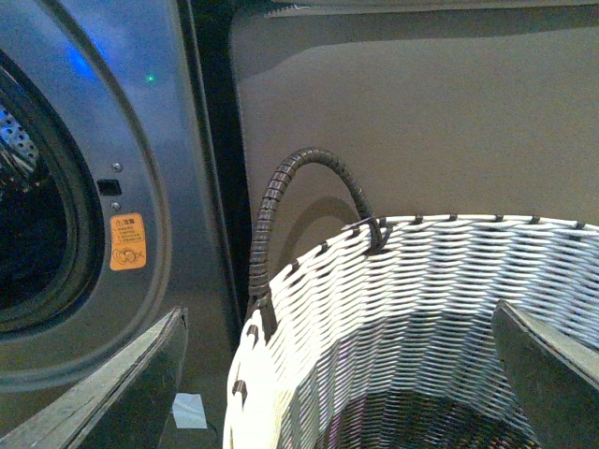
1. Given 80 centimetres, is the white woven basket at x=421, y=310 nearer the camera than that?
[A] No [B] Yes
[B] Yes
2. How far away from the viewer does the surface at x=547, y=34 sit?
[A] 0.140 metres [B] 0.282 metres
[B] 0.282 metres
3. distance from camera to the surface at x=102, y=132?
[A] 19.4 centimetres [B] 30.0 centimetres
[B] 30.0 centimetres
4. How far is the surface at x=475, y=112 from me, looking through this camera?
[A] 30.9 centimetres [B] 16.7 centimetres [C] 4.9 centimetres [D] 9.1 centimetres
[A] 30.9 centimetres
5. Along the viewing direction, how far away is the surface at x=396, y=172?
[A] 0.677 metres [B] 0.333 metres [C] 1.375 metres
[B] 0.333 metres
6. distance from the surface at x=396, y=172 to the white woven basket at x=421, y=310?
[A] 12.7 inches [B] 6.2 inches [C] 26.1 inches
[B] 6.2 inches
